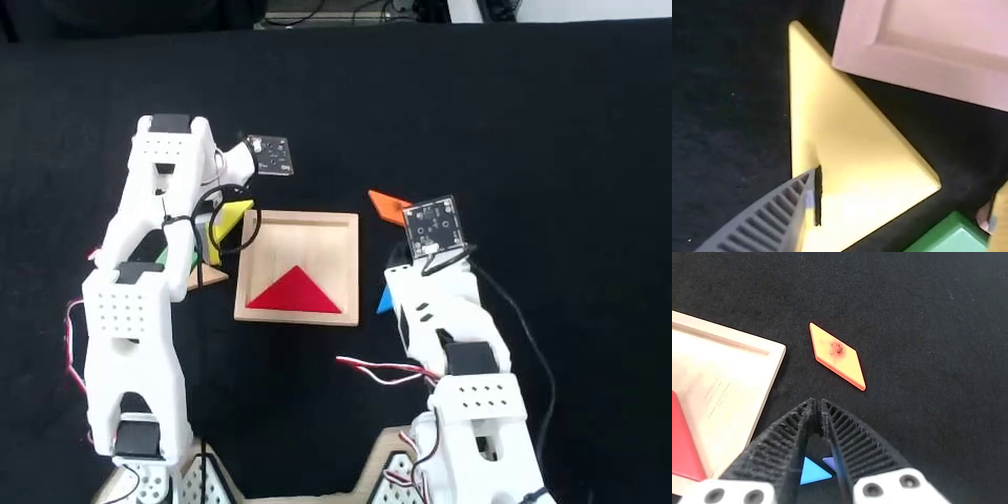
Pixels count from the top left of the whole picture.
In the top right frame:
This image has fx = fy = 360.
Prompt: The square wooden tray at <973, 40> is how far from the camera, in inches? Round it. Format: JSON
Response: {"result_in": 4}

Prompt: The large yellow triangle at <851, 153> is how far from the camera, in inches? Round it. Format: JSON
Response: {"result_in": 5}

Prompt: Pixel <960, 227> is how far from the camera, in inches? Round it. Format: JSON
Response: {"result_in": 5}

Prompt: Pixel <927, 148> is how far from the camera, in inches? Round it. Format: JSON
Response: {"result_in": 5}

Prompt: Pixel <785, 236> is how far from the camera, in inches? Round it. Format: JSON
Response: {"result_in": 4}

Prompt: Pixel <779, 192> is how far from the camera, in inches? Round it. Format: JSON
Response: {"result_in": 4}

